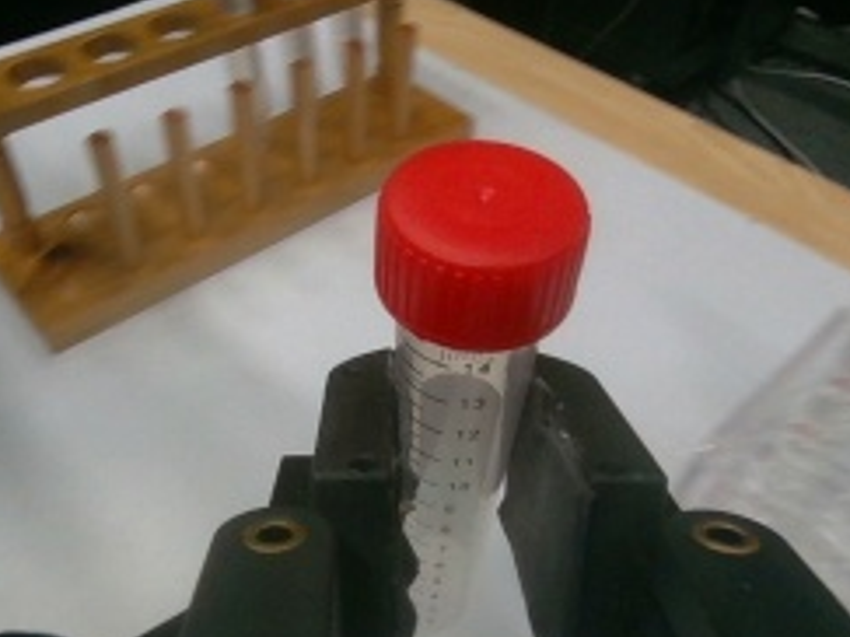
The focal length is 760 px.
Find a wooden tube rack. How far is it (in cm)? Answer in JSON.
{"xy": [89, 260], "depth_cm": 31.6}
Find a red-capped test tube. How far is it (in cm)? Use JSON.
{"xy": [480, 211], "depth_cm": 6.0}
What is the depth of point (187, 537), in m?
0.251
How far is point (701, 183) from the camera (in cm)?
42.4
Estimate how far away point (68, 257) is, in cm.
31.6
